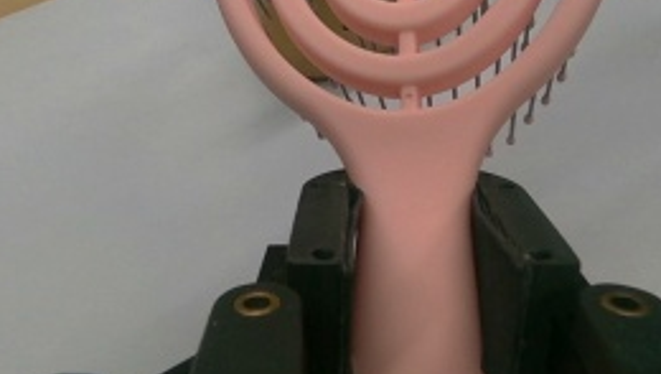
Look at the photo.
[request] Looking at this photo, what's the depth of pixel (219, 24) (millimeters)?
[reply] Around 323 millimeters
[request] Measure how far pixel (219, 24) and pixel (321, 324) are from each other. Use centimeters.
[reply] Around 28.4 centimeters
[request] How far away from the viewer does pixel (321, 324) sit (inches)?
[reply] Around 2.7 inches
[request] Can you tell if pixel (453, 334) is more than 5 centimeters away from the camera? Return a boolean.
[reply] True
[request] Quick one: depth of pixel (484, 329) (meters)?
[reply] Around 0.079 meters
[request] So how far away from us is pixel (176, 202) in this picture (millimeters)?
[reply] Around 244 millimeters
